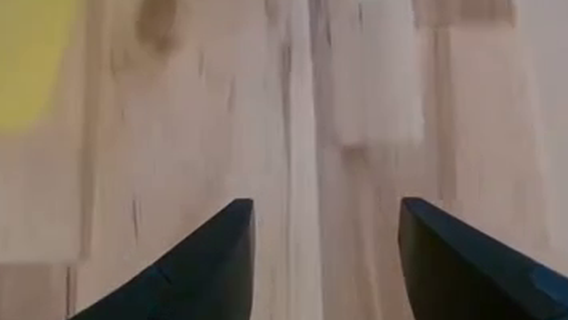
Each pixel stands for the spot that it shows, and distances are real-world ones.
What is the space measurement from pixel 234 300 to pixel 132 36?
166 millimetres

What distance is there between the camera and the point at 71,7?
0.723 ft

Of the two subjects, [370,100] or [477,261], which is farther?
[370,100]

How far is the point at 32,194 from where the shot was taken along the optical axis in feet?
0.670

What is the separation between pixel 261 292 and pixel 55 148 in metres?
0.100

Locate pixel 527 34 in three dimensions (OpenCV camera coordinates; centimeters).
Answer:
(10.2, -5.3, 21.5)

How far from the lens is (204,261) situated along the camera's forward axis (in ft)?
0.247

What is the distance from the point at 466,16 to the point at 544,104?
4.8 cm

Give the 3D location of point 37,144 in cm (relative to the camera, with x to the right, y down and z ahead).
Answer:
(-9.9, -0.6, 20.8)

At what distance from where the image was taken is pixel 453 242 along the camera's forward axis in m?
0.083

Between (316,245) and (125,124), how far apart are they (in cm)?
9.0

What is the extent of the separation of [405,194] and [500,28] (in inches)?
3.25

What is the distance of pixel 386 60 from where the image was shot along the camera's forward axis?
0.700 feet

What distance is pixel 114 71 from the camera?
214 millimetres

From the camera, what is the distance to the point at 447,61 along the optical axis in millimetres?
213

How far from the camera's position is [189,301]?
0.210 feet

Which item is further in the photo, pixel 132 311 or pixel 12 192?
pixel 12 192

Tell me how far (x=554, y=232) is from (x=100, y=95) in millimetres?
187

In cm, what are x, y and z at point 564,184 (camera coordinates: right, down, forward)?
(10.9, 0.9, 20.2)

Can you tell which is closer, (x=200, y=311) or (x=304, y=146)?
(x=200, y=311)

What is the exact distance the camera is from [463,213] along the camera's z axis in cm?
20.1
